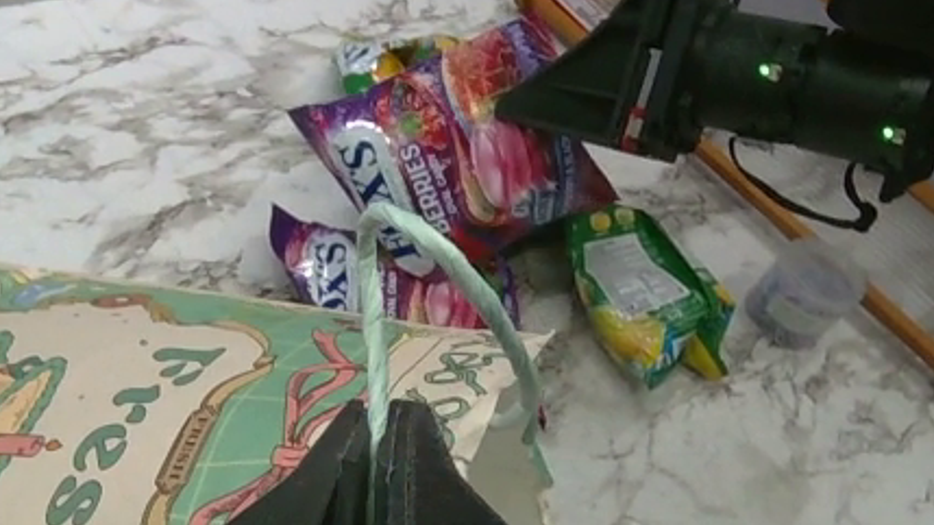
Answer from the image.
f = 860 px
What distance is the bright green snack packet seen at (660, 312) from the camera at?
Around 19.9 inches.

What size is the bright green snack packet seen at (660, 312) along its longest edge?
Around 5.6 inches.

